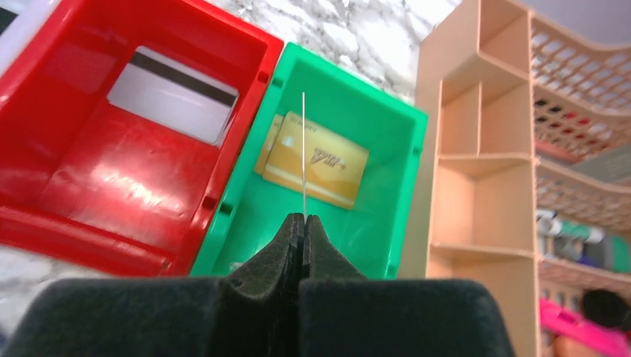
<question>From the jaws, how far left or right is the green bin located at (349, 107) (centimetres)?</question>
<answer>Right: 3.1 centimetres</answer>
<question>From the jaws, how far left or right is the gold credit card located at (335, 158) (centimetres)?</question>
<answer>Right: 2.2 centimetres</answer>
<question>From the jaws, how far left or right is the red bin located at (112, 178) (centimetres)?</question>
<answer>Left: 14.4 centimetres</answer>
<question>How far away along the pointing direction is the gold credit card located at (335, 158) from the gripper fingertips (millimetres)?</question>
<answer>124 millimetres</answer>
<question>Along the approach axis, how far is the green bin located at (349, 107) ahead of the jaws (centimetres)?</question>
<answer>12.7 centimetres</answer>
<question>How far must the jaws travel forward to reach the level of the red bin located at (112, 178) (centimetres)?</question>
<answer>6.9 centimetres</answer>
